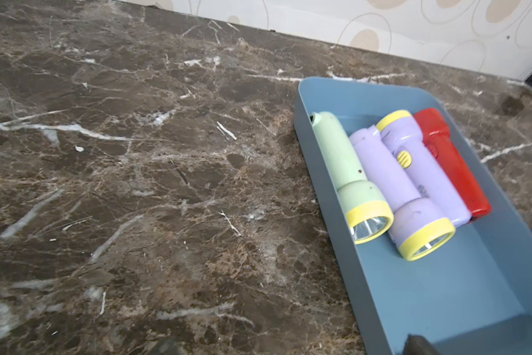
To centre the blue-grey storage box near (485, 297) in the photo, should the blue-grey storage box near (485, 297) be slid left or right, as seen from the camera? Left.
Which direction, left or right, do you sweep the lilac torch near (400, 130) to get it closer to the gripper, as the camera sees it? Left.
